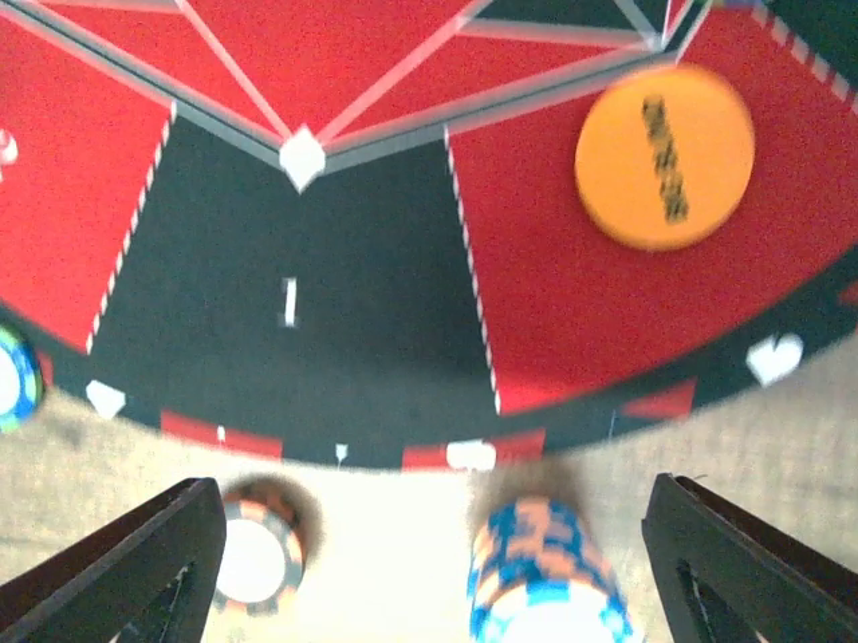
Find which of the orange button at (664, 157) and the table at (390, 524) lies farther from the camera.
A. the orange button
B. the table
B
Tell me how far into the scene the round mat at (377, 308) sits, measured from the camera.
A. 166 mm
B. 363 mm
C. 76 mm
A
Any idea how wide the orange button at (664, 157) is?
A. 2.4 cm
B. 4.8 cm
B
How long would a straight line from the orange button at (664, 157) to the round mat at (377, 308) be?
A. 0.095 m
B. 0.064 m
A
